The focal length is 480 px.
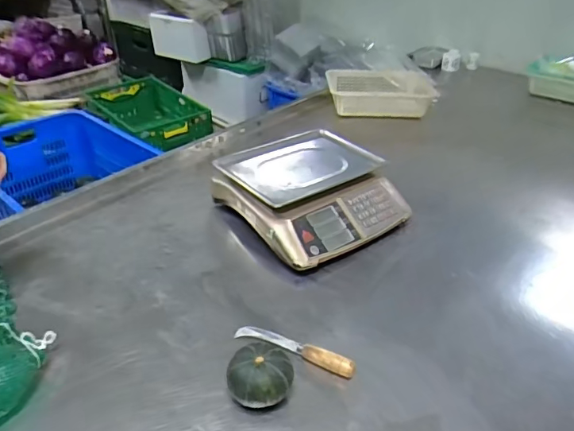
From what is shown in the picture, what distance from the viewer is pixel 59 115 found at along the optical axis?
1600 millimetres

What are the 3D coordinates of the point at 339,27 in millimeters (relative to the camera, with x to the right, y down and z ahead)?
(267, -954, 2426)

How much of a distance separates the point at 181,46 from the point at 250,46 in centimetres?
35.8

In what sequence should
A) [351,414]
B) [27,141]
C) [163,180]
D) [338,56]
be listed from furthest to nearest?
[338,56] > [27,141] > [163,180] > [351,414]

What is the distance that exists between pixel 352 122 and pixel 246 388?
107.3cm

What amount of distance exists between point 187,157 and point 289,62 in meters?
1.178

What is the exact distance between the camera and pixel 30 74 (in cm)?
232.2

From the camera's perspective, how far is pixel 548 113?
5.661ft

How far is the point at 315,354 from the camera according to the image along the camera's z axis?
750 millimetres

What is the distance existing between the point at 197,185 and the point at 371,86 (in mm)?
880

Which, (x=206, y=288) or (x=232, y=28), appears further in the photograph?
(x=232, y=28)

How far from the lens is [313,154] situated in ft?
3.667

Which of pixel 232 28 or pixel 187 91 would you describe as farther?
pixel 187 91

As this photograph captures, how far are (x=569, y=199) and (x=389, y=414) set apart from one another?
78.5 centimetres

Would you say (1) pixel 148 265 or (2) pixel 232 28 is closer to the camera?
(1) pixel 148 265

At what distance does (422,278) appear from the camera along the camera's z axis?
92.0 centimetres

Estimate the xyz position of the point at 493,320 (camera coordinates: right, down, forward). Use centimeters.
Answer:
(36.2, 18.5, 82.7)

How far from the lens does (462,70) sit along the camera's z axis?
1.970 metres

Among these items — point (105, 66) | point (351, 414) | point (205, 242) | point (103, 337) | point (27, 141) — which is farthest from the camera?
point (105, 66)

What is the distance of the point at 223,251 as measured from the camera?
0.994 meters

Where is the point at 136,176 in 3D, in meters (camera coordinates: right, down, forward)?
(-0.367, -0.094, 1.190)

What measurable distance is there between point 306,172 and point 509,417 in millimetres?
607

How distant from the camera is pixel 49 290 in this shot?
2.891ft
